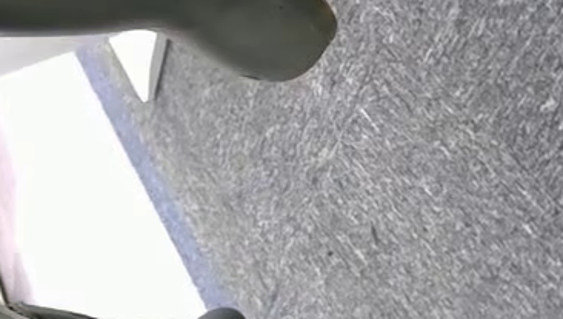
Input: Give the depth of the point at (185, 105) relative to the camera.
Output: Roughly 1585 millimeters
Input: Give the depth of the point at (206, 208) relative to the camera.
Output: Roughly 1546 millimeters
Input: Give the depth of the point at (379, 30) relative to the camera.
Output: Roughly 943 millimeters
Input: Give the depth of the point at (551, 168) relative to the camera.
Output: Roughly 713 millimeters
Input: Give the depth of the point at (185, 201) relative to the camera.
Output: Roughly 1646 millimeters
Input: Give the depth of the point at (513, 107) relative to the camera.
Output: Roughly 752 millimeters
